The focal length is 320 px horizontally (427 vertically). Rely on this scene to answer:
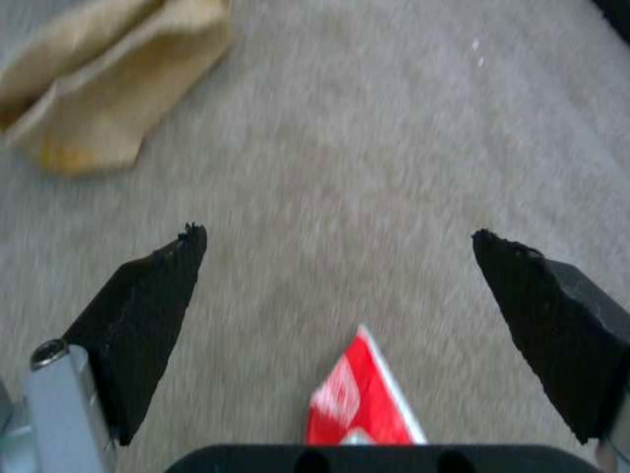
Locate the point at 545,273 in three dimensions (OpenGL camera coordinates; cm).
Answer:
(6.4, -0.7, -8.7)

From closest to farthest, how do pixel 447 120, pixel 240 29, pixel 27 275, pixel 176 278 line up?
pixel 176 278 < pixel 27 275 < pixel 240 29 < pixel 447 120

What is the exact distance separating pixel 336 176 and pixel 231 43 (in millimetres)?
135

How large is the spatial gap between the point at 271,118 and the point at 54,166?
15.4 cm

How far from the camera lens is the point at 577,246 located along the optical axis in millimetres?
368

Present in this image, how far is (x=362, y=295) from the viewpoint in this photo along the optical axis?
24.7 centimetres

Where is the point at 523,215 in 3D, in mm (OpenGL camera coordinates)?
(232, 18, -352)

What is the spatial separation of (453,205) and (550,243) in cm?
13.1

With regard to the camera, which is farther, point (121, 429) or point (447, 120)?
point (447, 120)

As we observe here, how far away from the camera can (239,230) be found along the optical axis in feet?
0.758

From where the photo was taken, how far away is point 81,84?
17.8 centimetres

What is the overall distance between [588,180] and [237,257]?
477 millimetres

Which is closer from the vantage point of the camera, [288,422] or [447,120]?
[288,422]

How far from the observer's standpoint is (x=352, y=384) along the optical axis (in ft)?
0.662

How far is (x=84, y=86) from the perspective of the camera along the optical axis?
180mm

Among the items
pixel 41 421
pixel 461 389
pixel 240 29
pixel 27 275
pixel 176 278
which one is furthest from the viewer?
pixel 240 29

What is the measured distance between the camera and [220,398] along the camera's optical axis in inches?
7.47

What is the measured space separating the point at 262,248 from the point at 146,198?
8.2 cm

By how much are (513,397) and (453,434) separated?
7.0 cm

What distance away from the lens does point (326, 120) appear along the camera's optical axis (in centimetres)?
29.9

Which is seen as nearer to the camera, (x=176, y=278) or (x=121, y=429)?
(x=121, y=429)

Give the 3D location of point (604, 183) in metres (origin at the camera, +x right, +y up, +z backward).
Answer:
(0.402, 0.057, -0.439)

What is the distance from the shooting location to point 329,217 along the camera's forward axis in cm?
26.2
